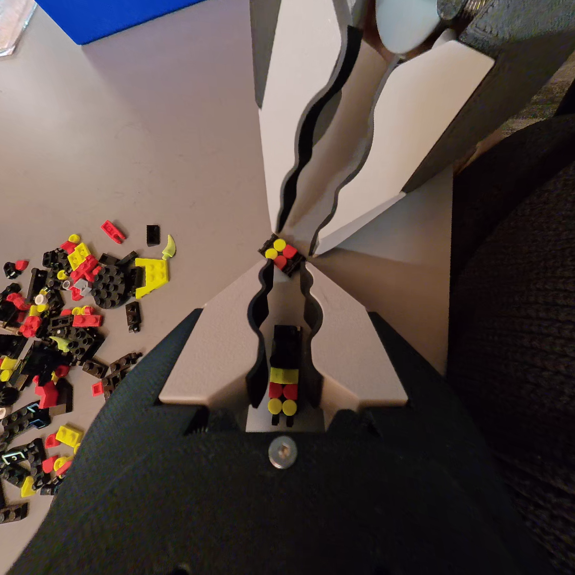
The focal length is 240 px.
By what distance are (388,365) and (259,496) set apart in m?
0.049

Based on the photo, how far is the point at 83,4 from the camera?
0.231 m

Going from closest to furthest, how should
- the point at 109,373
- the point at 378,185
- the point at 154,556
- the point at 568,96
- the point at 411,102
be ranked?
the point at 154,556 → the point at 411,102 → the point at 378,185 → the point at 109,373 → the point at 568,96

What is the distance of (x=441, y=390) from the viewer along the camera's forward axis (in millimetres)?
67

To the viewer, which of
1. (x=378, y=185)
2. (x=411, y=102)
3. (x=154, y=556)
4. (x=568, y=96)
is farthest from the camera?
(x=568, y=96)

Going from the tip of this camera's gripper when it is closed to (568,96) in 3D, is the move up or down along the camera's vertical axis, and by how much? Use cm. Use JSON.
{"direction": "up", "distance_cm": 15.9}

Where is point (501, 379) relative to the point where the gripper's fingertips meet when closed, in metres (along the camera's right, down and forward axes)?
(0.082, 0.050, -0.060)

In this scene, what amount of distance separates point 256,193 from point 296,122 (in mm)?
84

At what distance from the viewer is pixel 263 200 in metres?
0.176

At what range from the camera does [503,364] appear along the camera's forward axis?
0.307 ft

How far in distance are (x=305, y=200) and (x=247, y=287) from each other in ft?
0.299

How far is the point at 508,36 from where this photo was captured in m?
0.062

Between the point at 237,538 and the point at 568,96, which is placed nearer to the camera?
the point at 237,538

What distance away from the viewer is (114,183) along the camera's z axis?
20.6cm

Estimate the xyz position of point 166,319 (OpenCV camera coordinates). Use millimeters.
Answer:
(-84, 22, 167)

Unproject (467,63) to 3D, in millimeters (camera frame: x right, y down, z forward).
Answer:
(51, -63, 68)

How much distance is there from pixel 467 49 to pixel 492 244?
0.291ft

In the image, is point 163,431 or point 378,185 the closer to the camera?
point 163,431

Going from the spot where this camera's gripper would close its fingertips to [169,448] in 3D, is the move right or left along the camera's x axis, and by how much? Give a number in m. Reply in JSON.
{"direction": "left", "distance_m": 0.025}

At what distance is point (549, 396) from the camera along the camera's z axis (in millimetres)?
79

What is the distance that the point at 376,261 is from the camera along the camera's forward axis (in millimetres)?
150

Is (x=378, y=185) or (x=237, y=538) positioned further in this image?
(x=378, y=185)

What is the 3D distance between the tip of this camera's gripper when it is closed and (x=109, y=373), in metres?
0.142

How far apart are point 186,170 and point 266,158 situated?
113mm

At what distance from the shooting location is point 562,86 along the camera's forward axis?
85.4 cm

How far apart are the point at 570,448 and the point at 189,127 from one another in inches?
11.03

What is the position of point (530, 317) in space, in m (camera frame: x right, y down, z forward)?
(0.094, 0.012, 0.093)
